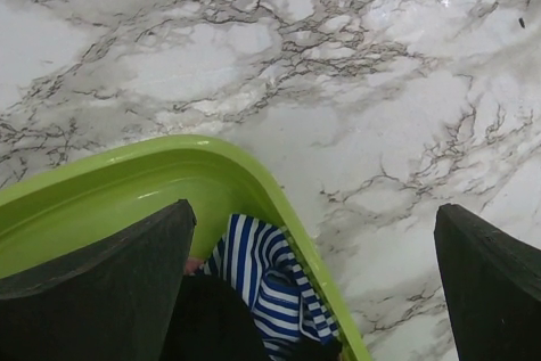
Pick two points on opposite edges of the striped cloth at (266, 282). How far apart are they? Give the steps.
True size ≈ 9.9 cm
Opposite edges: (224, 235), (318, 341)
Apparent size = √((318 − 224)² + (341 − 235)²) = 142 px
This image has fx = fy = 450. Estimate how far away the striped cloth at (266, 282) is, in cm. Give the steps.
Distance from the camera = focal length × true size / apparent size = 450 × 9.9 / 142 = 31.4 cm
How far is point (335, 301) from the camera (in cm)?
28.3
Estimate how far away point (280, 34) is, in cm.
34.1
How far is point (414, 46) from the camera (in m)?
0.363
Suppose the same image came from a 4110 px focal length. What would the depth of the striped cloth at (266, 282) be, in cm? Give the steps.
Distance from the camera = focal length × true size / apparent size = 4110 × 9.9 / 142 = 286.5 cm
